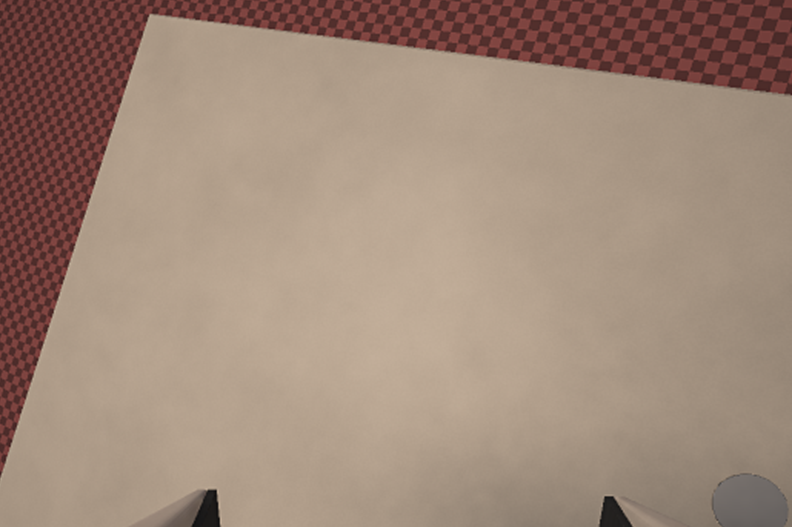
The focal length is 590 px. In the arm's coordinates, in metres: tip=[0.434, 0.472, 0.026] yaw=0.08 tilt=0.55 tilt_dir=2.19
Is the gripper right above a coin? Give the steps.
Coin: at (749, 506)
Where the gripper would land: (467, 473)
Offset right in the image: about 0.100 m
Offset up in the image: about -0.006 m
Image right, in the arm's axes = (cos(yaw), sin(yaw)) = (cos(0.08), sin(0.08)) = (0.997, 0.080)
Image up, in the arm's axes = (-sin(yaw), cos(yaw)) = (-0.080, 0.997)
Move = offset right * image right + offset up * image up = 0.100 * (0.997, 0.080) + (-0.006) * (-0.080, 0.997) = (0.100, 0.002) m
Target = tip + move = (0.434, 0.472) + (0.100, 0.002) = (0.534, 0.474) m
Distance to move = sqrt(0.100^2 + 0.002^2) = 0.100 m
Lined up (within 0.02 m)? 0.100 >= 0.02, so no
